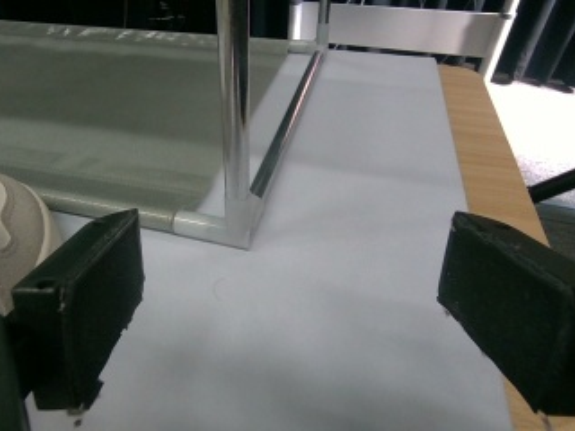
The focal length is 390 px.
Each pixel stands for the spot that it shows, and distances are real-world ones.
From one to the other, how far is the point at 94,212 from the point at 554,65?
7.052 ft

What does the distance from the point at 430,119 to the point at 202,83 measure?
17.5 cm

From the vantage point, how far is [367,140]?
0.835ft

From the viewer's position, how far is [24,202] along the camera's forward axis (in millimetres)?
148

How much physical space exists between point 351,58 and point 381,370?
1.028 feet

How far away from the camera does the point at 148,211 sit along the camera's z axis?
0.179 meters

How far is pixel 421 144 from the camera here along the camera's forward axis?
253mm

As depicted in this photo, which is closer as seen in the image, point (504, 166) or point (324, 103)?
point (504, 166)

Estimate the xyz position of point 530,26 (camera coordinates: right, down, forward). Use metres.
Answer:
(1.026, -0.805, 1.742)

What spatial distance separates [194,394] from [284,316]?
0.139ft

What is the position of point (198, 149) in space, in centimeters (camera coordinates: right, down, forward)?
(-5.4, -4.0, 23.2)

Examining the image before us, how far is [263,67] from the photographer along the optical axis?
1.111 ft

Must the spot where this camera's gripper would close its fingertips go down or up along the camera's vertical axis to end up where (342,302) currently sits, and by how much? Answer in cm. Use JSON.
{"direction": "down", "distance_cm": 2.8}

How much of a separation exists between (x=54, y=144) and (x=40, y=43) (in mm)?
227

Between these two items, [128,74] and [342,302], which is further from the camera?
[128,74]

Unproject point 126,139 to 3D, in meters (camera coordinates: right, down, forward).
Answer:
(-0.101, -0.048, 0.238)

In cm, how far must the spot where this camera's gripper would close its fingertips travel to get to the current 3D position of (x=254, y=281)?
5.3

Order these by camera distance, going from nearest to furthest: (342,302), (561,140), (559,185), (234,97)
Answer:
1. (234,97)
2. (342,302)
3. (559,185)
4. (561,140)

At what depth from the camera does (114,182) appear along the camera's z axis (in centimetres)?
20.4

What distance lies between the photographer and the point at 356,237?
18.4cm

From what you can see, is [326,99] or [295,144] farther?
[326,99]

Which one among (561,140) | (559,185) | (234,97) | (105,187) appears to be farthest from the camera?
(561,140)

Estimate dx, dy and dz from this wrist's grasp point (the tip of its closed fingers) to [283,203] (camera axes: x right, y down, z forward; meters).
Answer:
(-0.001, -0.012, 0.088)

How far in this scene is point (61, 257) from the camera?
6.6 cm

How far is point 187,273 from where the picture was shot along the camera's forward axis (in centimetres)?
16.1

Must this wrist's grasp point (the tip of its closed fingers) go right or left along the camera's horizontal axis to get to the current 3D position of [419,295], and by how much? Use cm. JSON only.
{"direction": "right", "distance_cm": 5.3}
